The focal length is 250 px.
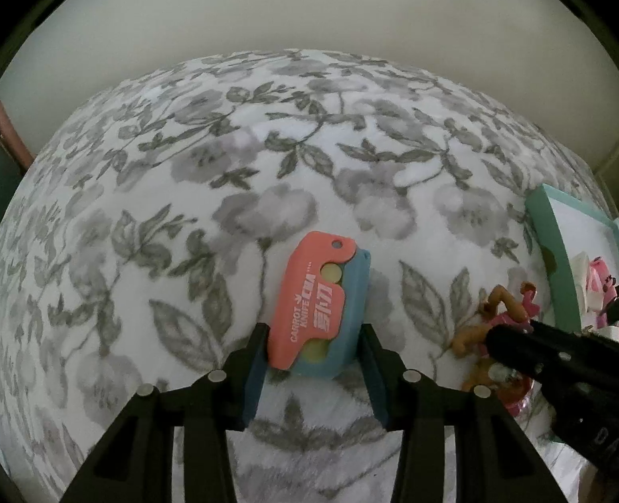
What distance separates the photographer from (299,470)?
91mm

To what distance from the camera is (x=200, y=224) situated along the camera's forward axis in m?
0.15

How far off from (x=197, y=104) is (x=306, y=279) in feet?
0.83

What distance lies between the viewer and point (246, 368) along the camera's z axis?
8.0cm

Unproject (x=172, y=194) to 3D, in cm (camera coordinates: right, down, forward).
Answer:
(-10.6, -4.6, 16.5)

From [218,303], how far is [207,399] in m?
0.07

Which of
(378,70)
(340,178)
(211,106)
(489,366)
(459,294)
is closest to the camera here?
(489,366)

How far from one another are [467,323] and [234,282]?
14.5 cm

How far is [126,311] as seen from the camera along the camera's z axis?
0.13 meters

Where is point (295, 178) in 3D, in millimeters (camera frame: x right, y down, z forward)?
(-10, -52, 170)

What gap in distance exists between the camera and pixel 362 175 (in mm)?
173

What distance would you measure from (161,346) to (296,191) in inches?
5.23

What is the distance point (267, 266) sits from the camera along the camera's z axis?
0.14 meters

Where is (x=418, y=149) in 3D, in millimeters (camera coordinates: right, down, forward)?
(95, -91, 188)

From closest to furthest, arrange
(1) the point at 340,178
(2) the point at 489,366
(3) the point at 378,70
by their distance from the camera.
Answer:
(2) the point at 489,366, (1) the point at 340,178, (3) the point at 378,70

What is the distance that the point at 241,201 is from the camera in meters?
0.16

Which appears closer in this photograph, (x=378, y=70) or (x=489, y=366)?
(x=489, y=366)

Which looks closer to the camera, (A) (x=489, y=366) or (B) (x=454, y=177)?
(A) (x=489, y=366)

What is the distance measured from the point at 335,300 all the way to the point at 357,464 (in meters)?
0.09

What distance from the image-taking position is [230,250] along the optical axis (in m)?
0.14

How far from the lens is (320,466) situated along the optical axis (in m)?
0.09

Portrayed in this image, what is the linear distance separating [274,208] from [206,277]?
0.06 metres

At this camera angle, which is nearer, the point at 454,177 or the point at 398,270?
the point at 398,270
